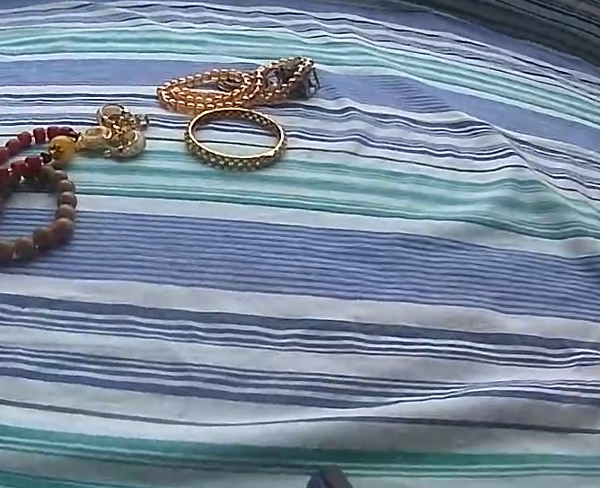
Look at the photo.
In this picture, how far from the camera is point (189, 19)?
A. 24.8cm
B. 52.0cm
Answer: B
how far is point (75, 420) from point (56, 408) in real life
In centimeters, please.
Answer: 1.1cm
Does point (498, 429) fall at a range of less than 10cm from the camera?
A. Yes
B. No
Answer: B
in the picture how much farther away point (197, 319) is than point (75, 420)
A. 9.8cm
B. 5.0cm
Answer: B
Is point (586, 73) less than 100cm out from the lens?
A. Yes
B. No
Answer: A
How far off is point (56, 408) from whoever took this picture?
A. 33.9cm
B. 20.6cm
Answer: B
Judging from the image, how far is point (189, 19) from point (197, 319)?
A. 4.2cm
B. 8.7cm
C. 37.8cm
D. 18.1cm
Answer: C
Need depth of point (48, 412) from the camera.
A. 20.4cm
B. 8.6cm
C. 13.2cm
Answer: A
